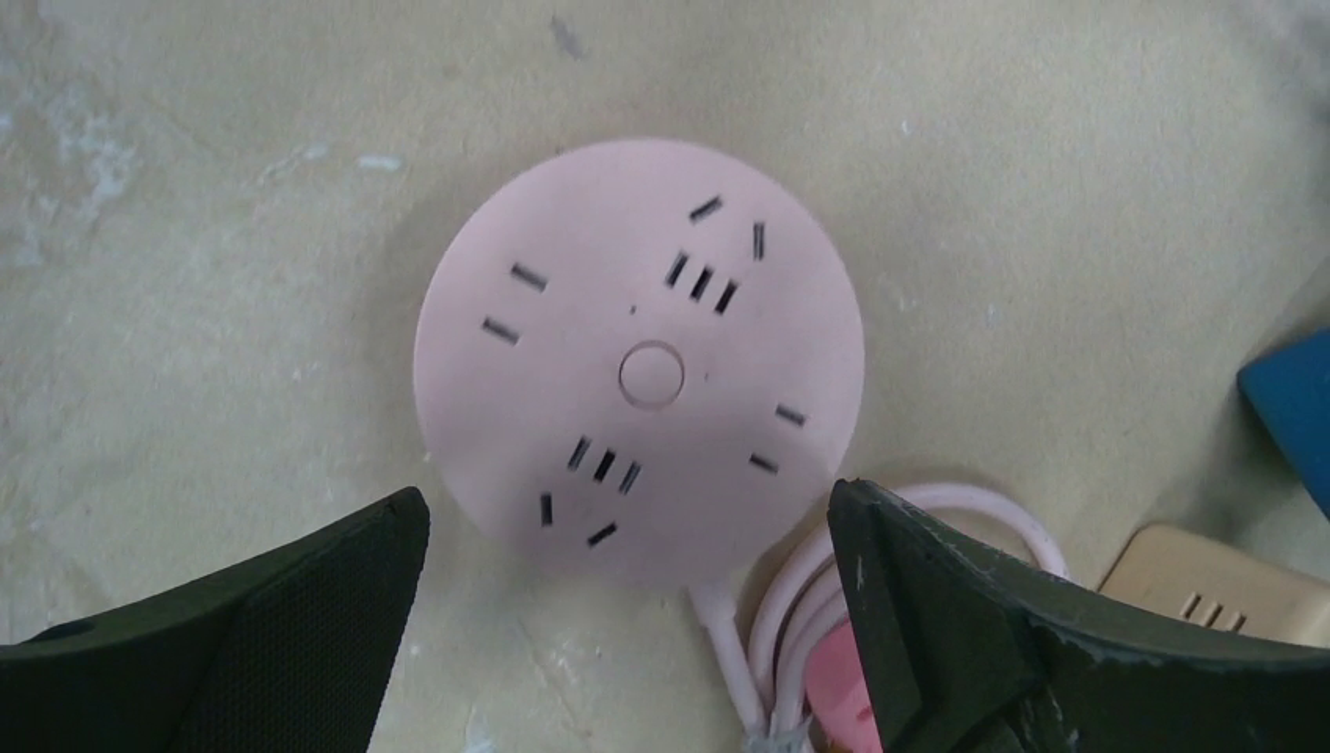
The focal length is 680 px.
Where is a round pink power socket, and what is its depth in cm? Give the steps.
Pixel: (639, 336)
Endpoints: (420, 316), (859, 402)
Apparent size = sqrt((859 - 420)^2 + (402 - 316)^2) = 447 px
True size: about 9.8 cm
Depth = focal length * true size / apparent size = 680 * 9.8 / 447 = 14.9 cm
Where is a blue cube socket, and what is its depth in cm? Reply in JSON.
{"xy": [1282, 380], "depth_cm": 20.3}
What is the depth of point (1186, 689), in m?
0.051
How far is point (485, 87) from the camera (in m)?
0.159
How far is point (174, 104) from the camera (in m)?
0.147
